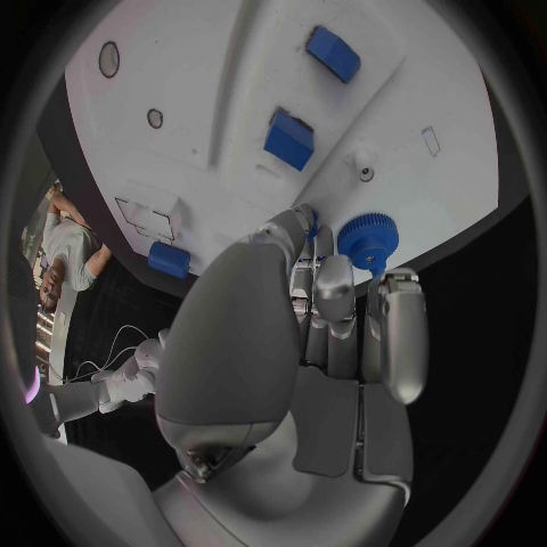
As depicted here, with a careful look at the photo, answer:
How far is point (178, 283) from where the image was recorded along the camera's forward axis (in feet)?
1.161

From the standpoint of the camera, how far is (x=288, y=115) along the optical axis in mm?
62

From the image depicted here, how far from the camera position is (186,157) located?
0.274 ft

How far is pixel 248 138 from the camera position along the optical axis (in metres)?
0.074

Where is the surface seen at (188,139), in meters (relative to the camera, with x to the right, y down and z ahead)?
(-0.054, -0.068, 0.073)

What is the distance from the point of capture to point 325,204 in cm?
11.5

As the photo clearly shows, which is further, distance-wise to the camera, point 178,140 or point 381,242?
point 381,242

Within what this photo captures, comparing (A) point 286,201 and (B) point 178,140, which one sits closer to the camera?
(B) point 178,140

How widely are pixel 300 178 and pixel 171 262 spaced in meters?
0.192

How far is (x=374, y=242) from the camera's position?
113 mm

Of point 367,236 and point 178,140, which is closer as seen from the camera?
point 178,140

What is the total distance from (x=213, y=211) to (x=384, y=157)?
0.476ft

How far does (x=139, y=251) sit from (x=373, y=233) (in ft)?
1.166

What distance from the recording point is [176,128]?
6.6 centimetres

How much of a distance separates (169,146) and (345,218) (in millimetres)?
144

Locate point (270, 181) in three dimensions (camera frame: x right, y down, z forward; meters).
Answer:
(-0.003, -0.051, 0.097)

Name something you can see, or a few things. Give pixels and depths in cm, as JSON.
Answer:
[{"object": "blue gear", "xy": [368, 241], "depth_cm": 11.4}]

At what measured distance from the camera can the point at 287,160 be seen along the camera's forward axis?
66 millimetres
